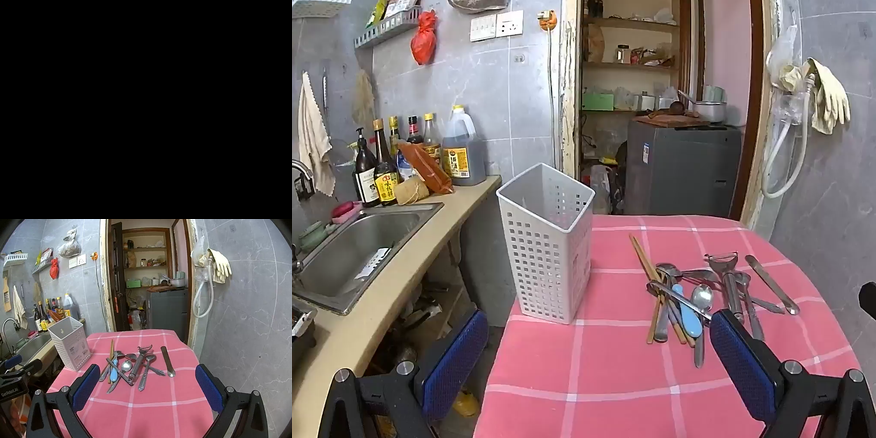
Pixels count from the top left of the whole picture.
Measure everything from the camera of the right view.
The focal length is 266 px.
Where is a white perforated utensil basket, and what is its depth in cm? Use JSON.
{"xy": [546, 254], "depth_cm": 26.6}
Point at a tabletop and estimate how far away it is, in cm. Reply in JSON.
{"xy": [604, 400], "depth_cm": 22.5}
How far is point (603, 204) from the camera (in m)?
1.840
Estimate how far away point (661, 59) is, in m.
1.715
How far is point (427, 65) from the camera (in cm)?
60.0
